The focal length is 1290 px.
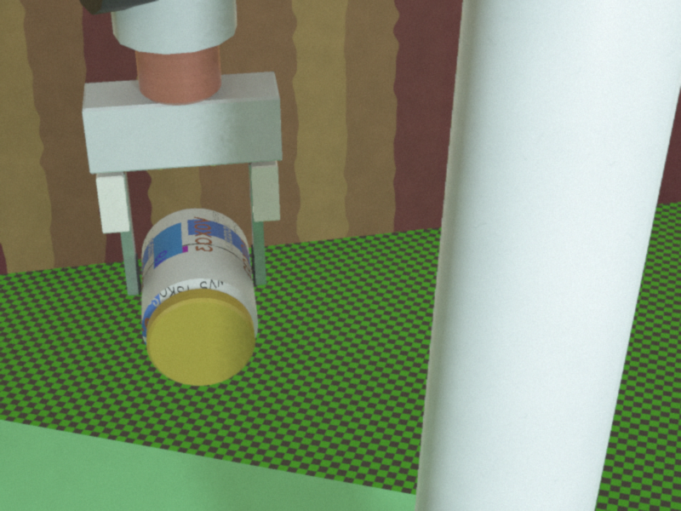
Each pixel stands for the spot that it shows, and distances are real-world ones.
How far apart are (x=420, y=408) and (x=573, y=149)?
203.8cm

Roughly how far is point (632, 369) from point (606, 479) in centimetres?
35.3

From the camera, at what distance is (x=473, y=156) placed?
1.438ft

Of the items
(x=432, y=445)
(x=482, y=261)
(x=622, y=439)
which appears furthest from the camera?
(x=622, y=439)

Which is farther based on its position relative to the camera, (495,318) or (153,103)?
(153,103)

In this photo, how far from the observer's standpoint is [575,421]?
48.5 centimetres

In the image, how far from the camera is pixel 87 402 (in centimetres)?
244.8

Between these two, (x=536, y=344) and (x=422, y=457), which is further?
(x=422, y=457)

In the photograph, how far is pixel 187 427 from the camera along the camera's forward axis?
238.0 centimetres

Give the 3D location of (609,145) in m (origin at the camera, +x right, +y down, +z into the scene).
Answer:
(0.087, -0.036, 0.417)

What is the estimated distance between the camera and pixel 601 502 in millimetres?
2193

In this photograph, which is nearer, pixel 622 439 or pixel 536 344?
pixel 536 344

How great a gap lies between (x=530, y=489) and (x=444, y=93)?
95.86 inches

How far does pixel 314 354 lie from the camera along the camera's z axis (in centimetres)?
258.6

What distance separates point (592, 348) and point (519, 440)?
4.8cm

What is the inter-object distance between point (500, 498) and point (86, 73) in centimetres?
231.2

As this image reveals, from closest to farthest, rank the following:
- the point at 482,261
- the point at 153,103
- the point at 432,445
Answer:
the point at 482,261, the point at 432,445, the point at 153,103

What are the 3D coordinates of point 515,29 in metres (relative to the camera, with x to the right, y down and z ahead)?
(0.055, -0.070, 0.403)

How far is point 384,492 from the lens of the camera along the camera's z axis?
1060mm

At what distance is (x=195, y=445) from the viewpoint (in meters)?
2.331

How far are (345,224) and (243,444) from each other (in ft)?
2.635

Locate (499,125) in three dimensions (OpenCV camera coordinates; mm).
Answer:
(52, -42, 423)

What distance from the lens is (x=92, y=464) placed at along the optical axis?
3.586 ft
